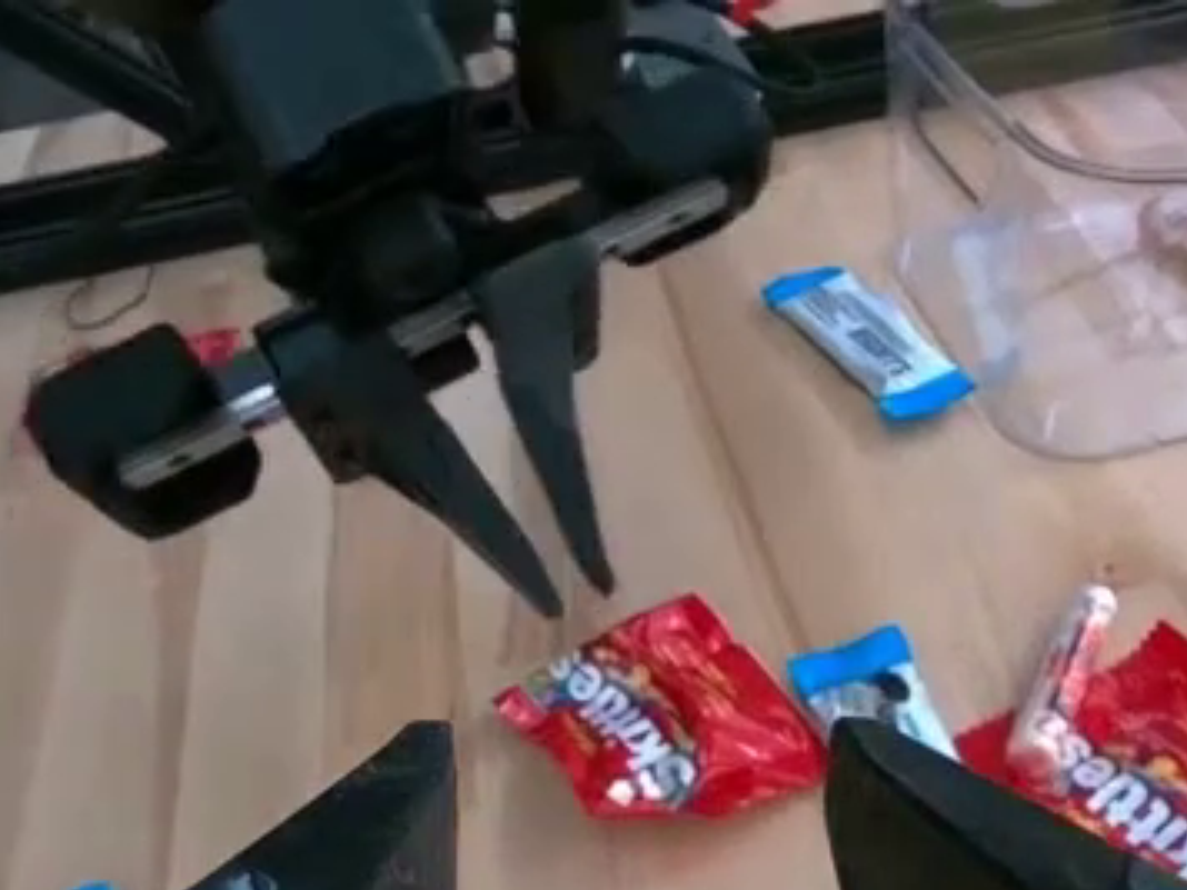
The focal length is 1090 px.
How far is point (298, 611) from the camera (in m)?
0.354
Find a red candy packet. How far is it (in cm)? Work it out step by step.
Pixel: (658, 715)
Opposite edges: (576, 784), (770, 673)
Apparent size = sqrt((770 - 576)^2 + (784 - 673)^2) = 224 px
Physical size: about 6.2 cm
Depth = focal length * physical size / apparent size = 1090 * 6.2 / 224 = 30.2 cm
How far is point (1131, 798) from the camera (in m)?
0.263
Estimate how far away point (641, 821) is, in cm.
28.7
